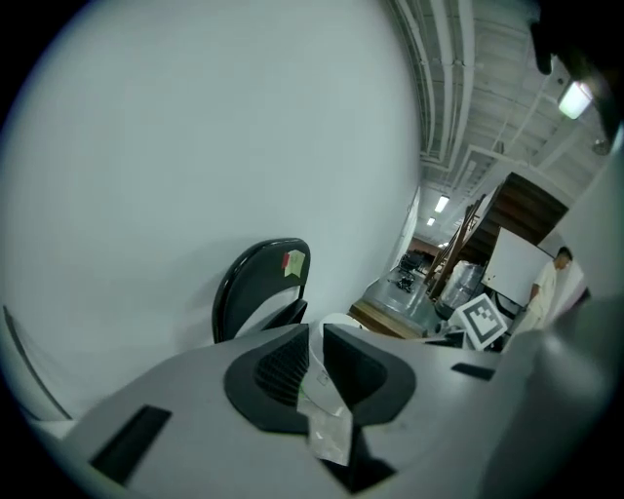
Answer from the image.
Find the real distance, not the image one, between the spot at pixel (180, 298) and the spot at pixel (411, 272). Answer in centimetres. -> ~633.3 cm
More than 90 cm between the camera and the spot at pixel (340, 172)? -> Nope
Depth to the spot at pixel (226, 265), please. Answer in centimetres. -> Its depth is about 36.9 cm.
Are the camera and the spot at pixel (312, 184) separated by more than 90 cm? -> Nope
